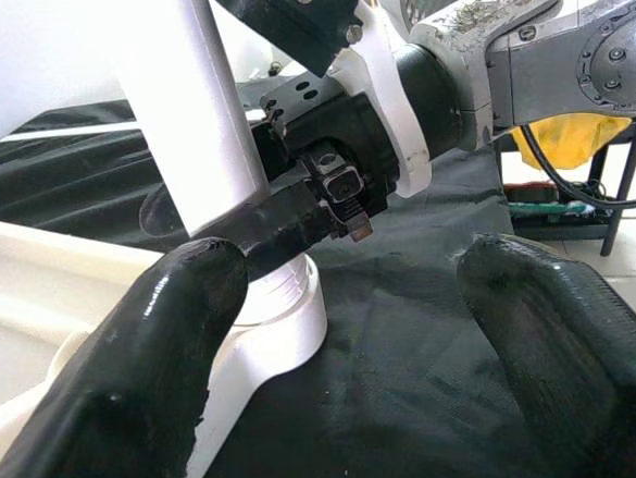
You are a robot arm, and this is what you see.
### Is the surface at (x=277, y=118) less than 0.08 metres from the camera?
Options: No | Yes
No

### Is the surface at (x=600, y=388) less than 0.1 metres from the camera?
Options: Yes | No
Yes

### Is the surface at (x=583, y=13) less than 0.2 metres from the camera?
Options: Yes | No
Yes

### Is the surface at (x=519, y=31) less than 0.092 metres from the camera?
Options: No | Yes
No

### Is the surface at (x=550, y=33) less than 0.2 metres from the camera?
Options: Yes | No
Yes

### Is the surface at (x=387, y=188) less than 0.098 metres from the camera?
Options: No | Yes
No

